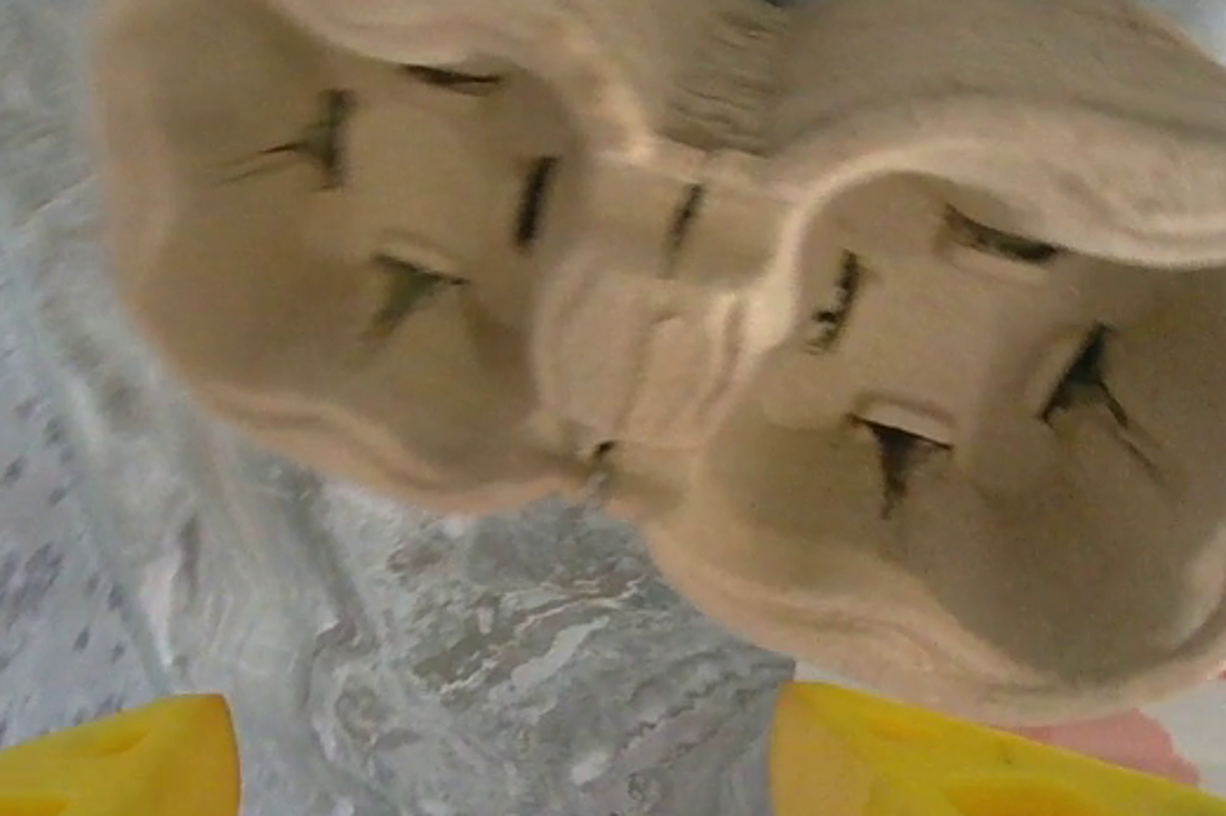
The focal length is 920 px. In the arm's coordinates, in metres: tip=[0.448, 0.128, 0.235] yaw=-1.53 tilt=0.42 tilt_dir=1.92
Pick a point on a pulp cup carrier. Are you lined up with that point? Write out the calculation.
Pulp cup carrier: pixel (681, 295)
Spot straight below the gripper: (673, 382)
Error right in the picture ≈ 0.000 m
Error up in the picture ≈ 0.015 m
Picture right, in the arm's axes = (cos(yaw), sin(yaw)) = (cos(-1.53), sin(-1.53)) = (0.041, -0.999)
Picture up, in the arm's axes = (-sin(yaw), cos(yaw)) = (0.999, 0.041)
Move = error right × picture right + error up × picture up = 0.000 × (0.041, -0.999) + 0.015 × (0.999, 0.041) = (0.015, 0.001) m
Goal = tip + move = (0.448, 0.128) + (0.015, 0.001) = (0.463, 0.129) m
Distance to move = √(0.015² + 0.001²) = 0.015 m
Lined up (within 0.02 m)? 0.015 < 0.02, so yes
